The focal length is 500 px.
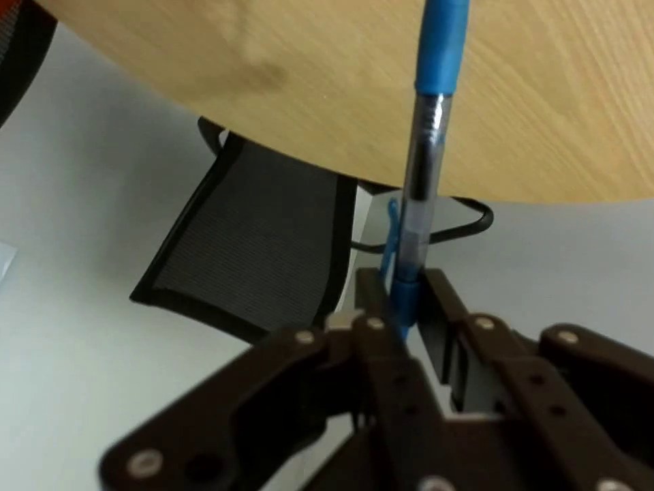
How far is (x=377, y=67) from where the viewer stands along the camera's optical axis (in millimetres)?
496

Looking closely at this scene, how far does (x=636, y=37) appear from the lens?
392 mm

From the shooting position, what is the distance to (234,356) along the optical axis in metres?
1.700

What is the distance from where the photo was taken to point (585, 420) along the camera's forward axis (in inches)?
3.43

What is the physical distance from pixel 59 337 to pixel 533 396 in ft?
4.819

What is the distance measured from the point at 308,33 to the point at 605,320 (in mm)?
1130

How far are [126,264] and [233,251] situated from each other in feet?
1.929

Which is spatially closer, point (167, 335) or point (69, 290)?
point (69, 290)

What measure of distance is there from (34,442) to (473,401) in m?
1.483

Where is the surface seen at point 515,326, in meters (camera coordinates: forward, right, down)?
(1.417, 0.524, 0.226)

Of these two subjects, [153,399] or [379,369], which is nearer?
[379,369]

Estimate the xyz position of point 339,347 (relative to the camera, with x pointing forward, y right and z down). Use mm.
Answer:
(126, 3, 26)

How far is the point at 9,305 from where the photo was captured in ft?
4.090

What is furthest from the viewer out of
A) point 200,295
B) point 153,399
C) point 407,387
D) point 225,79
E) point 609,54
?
point 153,399

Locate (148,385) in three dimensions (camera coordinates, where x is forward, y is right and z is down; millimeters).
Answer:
(1491, -542, 424)

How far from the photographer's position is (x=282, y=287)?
114.4cm

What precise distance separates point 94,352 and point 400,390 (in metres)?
1.485

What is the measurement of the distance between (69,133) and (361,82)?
1127 mm

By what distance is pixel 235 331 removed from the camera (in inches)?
42.58

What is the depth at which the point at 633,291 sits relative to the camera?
1.253 metres

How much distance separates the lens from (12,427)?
124.0 cm

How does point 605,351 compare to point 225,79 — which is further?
point 225,79

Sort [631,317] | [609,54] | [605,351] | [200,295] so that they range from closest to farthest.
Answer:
[605,351] → [609,54] → [200,295] → [631,317]
